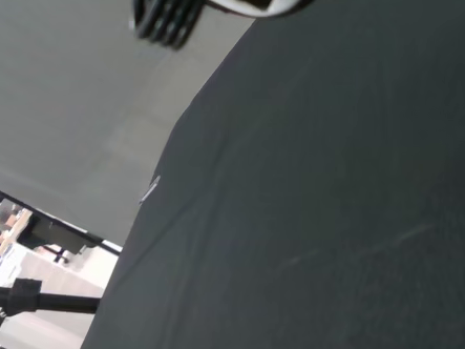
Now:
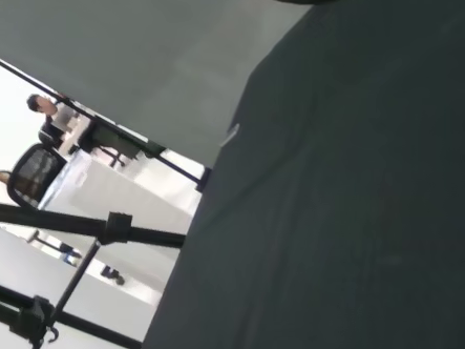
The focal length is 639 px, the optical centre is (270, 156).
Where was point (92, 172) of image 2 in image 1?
[27, 265]
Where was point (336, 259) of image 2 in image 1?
[242, 276]
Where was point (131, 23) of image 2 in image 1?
[60, 102]
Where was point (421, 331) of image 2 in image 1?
[323, 325]
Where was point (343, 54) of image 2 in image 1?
[255, 84]
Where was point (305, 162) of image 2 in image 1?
[218, 192]
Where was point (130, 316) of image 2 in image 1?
out of view
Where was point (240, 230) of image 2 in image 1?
[153, 276]
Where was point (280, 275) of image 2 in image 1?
[188, 310]
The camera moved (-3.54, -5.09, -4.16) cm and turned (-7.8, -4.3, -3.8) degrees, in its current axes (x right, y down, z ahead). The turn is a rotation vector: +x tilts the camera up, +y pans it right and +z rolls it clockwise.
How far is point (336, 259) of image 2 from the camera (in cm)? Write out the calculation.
Match in image 1: (242, 276)
Lens distortion: small
Corrected for the turn = (242, 276) rotated by (7.8, 4.3, 3.8) degrees = (285, 187)
Shift in y = 187 - 259 = -72 px
Pixels from centre = 187 - 156 = 31 px
Depth = (focal length * move down - pixels from centre * move ahead) / shift = (639 * (-5.09) - 31 * (-4.16)) / (-72) = (-3252.51 - (-128.96)) / (-72) = -3123.55 / (-72) = 43.4 cm
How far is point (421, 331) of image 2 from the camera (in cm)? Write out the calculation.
Match in image 1: (323, 325)
Lens distortion: small
Corrected for the turn = (323, 325) rotated by (7.8, 4.3, 3.8) degrees = (361, 240)
Shift in y = 240 - 331 = -91 px
Pixels from centre = 240 - 156 = 84 px
Depth = (focal length * move down - pixels from centre * move ahead) / shift = (639 * (-5.09) - 84 * (-4.16)) / (-91) = (-3252.51 - (-349.44)) / (-91) = -2903.07 / (-91) = 31.9 cm
